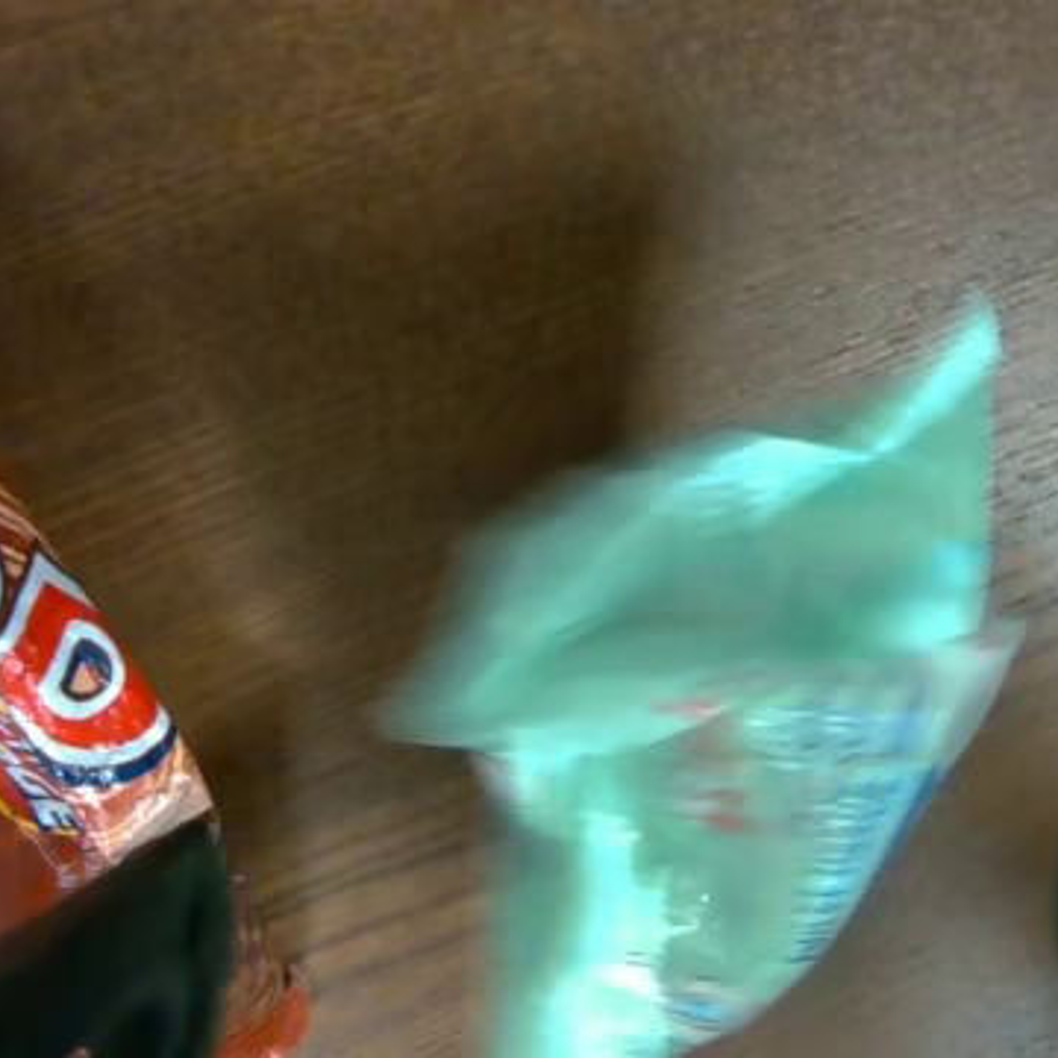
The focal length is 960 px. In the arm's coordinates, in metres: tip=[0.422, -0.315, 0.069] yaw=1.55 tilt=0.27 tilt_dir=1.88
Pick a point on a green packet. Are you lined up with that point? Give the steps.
Green packet: at (712, 671)
Going straight down, the gripper lands at: (538, 578)
Offset right in the picture ≈ 0.030 m
Offset up in the picture ≈ -0.019 m
Picture right, in the arm's axes = (cos(yaw), sin(yaw)) = (cos(1.55), sin(1.55)) = (0.021, 1.000)
Picture up, in the arm's axes = (-sin(yaw), cos(yaw)) = (-1.000, 0.021)
Move = offset right × picture right + offset up × picture up = 0.030 × (0.021, 1.000) + (-0.019) × (-1.000, 0.021) = (0.020, 0.030) m
Goal = tip + move = (0.422, -0.315) + (0.020, 0.030) = (0.442, -0.285) m
Distance to move = √(0.020² + 0.030²) = 0.036 m
Lined up (within 0.02 m)? 0.036 ≥ 0.02, so no
